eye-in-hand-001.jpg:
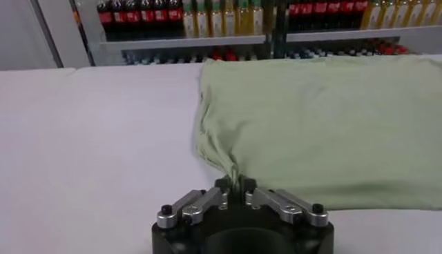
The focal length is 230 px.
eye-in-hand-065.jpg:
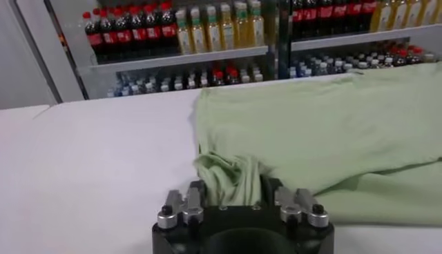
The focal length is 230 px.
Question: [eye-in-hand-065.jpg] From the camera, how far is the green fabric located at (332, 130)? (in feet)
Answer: Estimated at 1ft.

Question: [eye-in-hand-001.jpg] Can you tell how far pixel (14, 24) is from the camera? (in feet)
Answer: Somewhere near 6ft.

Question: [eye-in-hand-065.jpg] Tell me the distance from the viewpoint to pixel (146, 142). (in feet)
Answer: 1ft or so.

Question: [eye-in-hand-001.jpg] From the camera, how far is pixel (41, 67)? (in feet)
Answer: Roughly 6ft.

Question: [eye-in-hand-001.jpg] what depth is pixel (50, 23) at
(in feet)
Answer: 6ft from the camera.

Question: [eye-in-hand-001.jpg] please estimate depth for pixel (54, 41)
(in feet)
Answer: The depth is 6ft.

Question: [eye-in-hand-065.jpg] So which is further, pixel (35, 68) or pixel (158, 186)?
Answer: Pixel (35, 68) is more distant.

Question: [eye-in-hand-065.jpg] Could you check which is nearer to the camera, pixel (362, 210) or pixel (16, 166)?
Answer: It looks like pixel (362, 210) is nearer.

